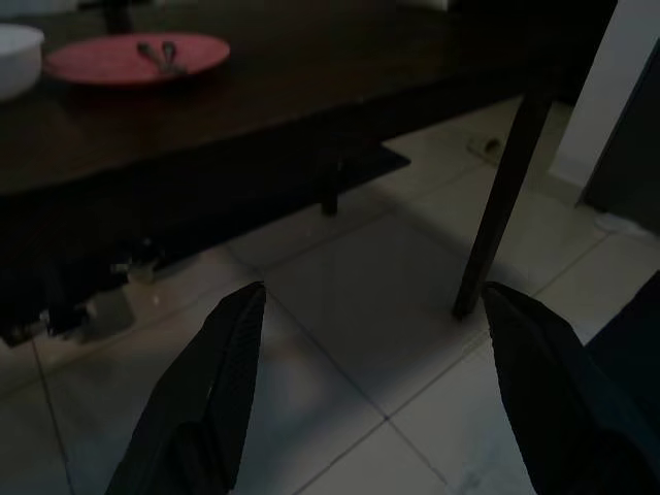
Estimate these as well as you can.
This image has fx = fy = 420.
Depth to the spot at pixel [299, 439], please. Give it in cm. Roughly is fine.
78

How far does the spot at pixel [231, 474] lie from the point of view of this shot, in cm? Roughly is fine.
8

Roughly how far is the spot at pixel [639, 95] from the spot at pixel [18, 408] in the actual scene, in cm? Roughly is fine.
173

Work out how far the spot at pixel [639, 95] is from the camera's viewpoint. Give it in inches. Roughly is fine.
47

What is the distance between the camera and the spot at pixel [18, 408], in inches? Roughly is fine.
33

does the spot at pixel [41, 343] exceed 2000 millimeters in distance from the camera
No.

